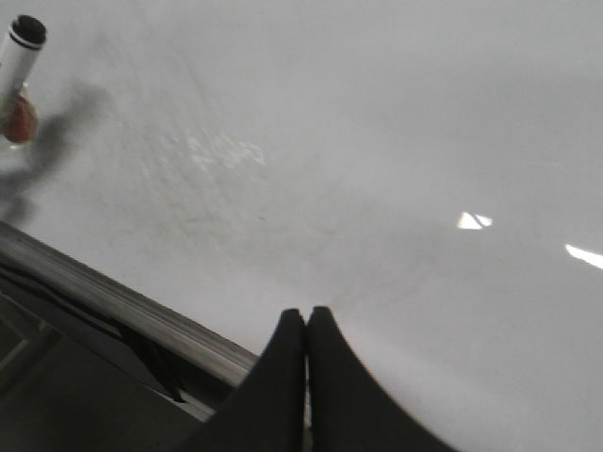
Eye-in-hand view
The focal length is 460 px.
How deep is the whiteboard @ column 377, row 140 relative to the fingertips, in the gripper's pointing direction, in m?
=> 0.107 metres or so.
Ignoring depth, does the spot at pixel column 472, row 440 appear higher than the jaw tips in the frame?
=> No.
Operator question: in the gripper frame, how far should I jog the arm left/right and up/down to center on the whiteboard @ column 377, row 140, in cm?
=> Go 3.3 centimetres to the right and 3.0 centimetres up.
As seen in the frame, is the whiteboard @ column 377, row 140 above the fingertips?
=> Yes.
